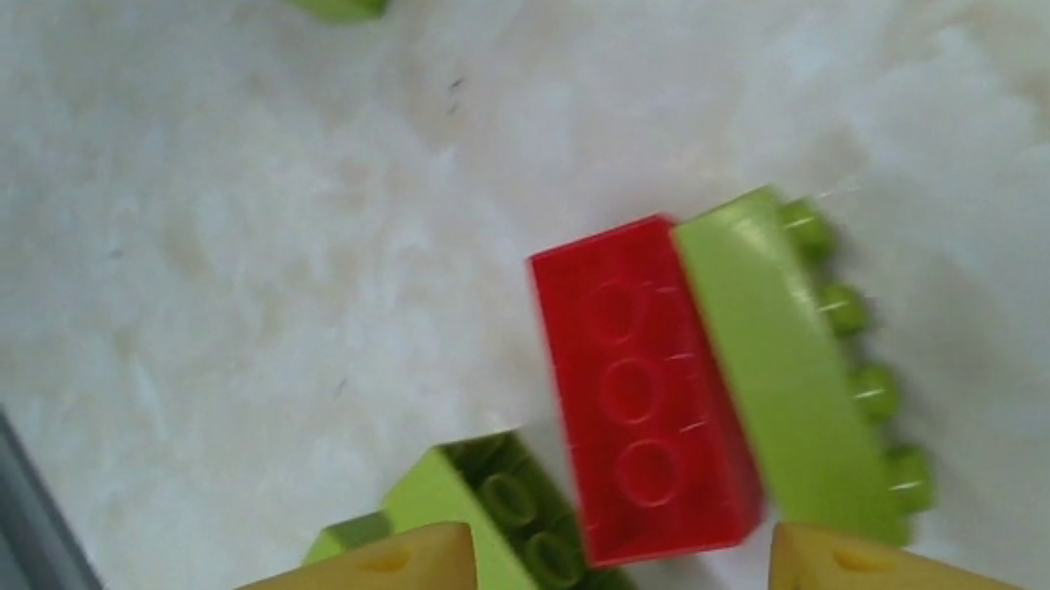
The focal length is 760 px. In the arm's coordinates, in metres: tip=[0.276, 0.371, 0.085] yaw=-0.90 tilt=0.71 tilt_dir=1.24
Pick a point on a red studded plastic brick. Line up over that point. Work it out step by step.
Red studded plastic brick: at (666, 479)
Spot straight below the gripper: (737, 498)
Gap right in the picture: about -0.015 m
Gap up in the picture: about 0.003 m
Picture right, in the arm's axes = (cos(yaw), sin(yaw)) = (cos(-0.90), sin(-0.90)) = (0.622, -0.783)
Picture up, in the arm's axes = (-sin(yaw), cos(yaw)) = (0.783, 0.622)
Move = gap right * picture right + gap up * picture up = -0.015 * (0.622, -0.783) + 0.003 * (0.783, 0.622) = (-0.007, 0.014) m
Target = tip + move = (0.276, 0.371) + (-0.007, 0.014) = (0.269, 0.385) m
Length of the move = sqrt((-0.007)^2 + 0.014^2) = 0.016 m
Already lined up (within 0.02 m)? 0.016 < 0.02, so yes
